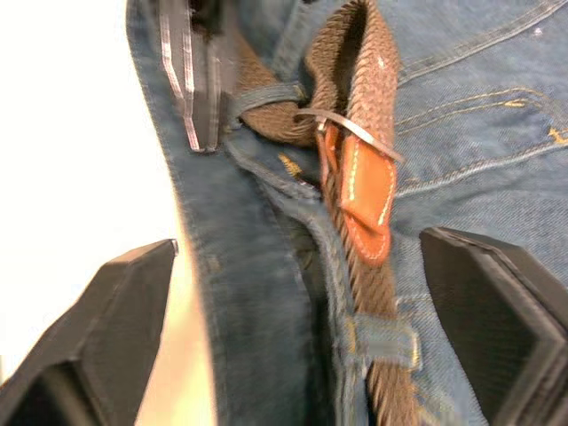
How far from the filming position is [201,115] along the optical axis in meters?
0.17

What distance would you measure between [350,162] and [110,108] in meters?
0.16

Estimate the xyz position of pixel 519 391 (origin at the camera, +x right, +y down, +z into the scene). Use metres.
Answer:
(0.042, 0.032, 0.062)

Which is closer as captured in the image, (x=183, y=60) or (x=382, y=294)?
(x=382, y=294)

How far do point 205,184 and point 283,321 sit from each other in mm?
79

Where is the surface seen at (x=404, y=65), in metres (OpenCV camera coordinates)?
(0.073, -0.089, 0.214)

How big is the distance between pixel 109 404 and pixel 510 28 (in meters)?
0.29

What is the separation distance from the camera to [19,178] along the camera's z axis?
19.4cm

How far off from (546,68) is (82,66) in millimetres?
291

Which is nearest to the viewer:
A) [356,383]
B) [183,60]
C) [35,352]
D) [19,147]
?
[35,352]

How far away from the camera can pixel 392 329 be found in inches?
4.60

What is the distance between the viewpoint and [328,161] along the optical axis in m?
0.14

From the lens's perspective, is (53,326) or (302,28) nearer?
(53,326)

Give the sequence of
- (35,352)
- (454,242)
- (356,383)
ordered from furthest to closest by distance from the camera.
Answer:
(356,383), (454,242), (35,352)

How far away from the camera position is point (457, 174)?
181mm

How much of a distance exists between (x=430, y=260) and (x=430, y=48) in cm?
17.7

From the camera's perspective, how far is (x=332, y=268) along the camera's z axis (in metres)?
0.13

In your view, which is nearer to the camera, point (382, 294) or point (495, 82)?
point (382, 294)

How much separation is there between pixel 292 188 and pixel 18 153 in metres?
0.17

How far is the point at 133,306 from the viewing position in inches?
2.95

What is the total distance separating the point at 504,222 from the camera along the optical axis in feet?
0.56

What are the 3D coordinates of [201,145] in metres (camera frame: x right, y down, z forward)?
(-0.042, -0.033, 0.177)

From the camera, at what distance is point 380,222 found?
0.427ft
